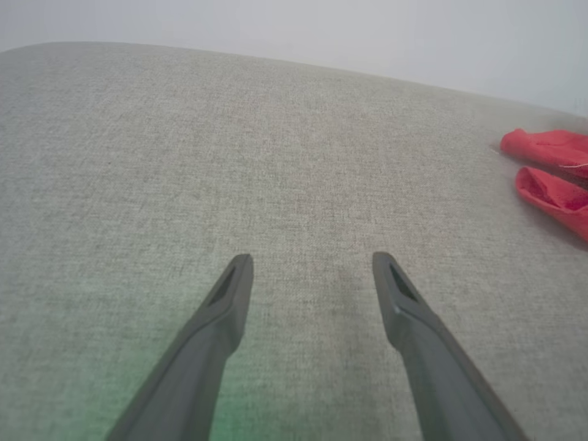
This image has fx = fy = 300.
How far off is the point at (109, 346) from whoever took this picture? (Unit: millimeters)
109 mm

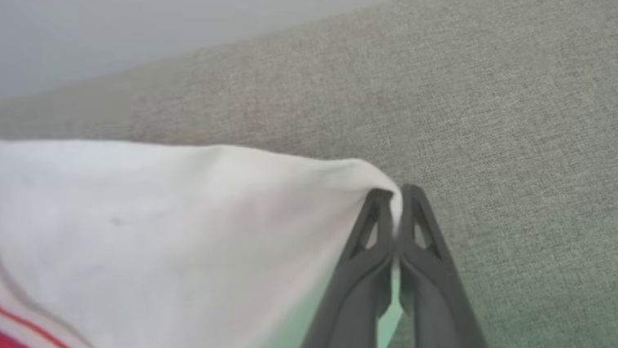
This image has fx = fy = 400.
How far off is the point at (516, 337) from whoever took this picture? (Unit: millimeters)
154 mm

